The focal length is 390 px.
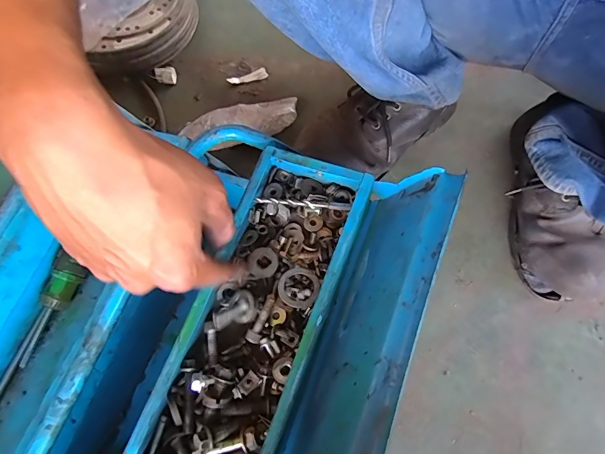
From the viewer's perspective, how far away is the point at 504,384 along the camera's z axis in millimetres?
439

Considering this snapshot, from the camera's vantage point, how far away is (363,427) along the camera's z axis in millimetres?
229

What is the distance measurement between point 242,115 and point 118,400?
0.392 m

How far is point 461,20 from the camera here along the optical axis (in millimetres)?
351

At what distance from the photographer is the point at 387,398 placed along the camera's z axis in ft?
0.749

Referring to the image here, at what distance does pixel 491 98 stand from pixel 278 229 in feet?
1.322

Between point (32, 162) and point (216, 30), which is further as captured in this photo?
point (216, 30)

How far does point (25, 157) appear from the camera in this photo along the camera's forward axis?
177mm

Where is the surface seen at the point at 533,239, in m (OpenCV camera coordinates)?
(0.273, 0.014, 0.449)

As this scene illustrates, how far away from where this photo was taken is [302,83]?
61.1 cm

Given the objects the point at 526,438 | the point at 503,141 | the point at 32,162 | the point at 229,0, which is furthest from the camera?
the point at 229,0

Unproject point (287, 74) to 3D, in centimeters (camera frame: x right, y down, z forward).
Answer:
(-2.1, -23.6, 61.8)

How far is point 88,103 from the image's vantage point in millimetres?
180

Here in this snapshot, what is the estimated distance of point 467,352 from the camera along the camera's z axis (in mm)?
455

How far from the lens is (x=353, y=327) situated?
29.2 centimetres

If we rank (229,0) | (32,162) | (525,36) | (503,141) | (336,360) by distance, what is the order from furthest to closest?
(229,0) → (503,141) → (525,36) → (336,360) → (32,162)

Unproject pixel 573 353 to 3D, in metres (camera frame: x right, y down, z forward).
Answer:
(0.323, 0.150, 0.446)

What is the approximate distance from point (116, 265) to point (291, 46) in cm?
52.0

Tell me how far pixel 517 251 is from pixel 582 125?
0.531ft

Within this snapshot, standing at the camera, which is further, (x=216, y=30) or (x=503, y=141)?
(x=216, y=30)

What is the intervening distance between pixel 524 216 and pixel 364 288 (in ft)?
0.924

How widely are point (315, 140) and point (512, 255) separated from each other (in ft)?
0.944

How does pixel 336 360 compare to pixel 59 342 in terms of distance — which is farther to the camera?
pixel 59 342
